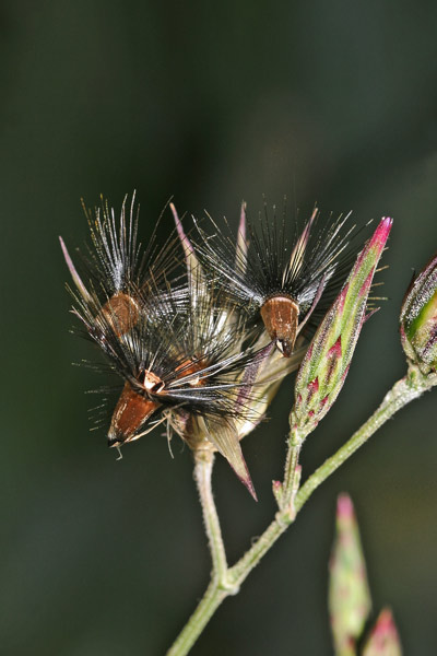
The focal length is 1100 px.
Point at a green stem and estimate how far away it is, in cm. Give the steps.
Pixel: (285, 513)
Edges: (167, 655), (416, 369)
Span in the image = sqrt((416 - 167)^2 + (655 - 369)^2) = 379 px
Physical span: about 2.6 cm
Depth = focal length * physical span / span in the image = 1100 * 2.6 / 379 = 7.5 cm
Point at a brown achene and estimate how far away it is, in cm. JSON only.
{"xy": [281, 321], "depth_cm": 7.2}
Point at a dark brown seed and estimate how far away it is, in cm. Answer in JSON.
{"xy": [130, 414], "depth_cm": 6.9}
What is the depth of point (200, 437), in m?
0.075
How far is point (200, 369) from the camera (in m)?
0.074
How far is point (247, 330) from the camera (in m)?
0.077
